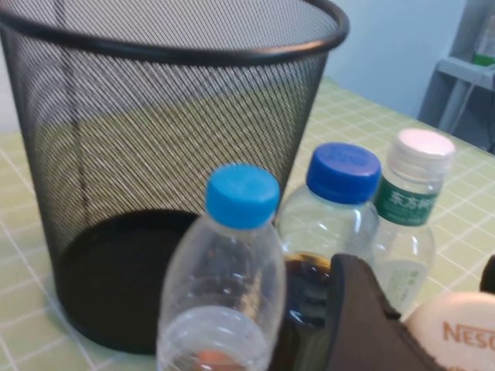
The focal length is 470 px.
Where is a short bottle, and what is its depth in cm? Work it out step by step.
Position in the image: (224, 294)
Edges: (169, 265), (283, 273)
Size in pixels = sqrt((283 - 169)^2 + (273 - 265)^2) = 114 px
Actual size ≈ 5.6 cm
Depth = focal length * actual size / size in pixels = 470 * 5.6 / 114 = 23.1 cm
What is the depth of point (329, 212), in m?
0.272
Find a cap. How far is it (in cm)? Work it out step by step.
Position in the image: (344, 171)
Edges: (310, 165), (378, 182)
Size in pixels = sqrt((378 - 310)^2 + (182 - 165)^2) = 70 px
Actual size ≈ 3.9 cm
Depth = focal length * actual size / size in pixels = 470 * 3.9 / 70 = 26.2 cm
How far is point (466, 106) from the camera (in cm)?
138.6
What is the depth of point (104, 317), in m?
0.381
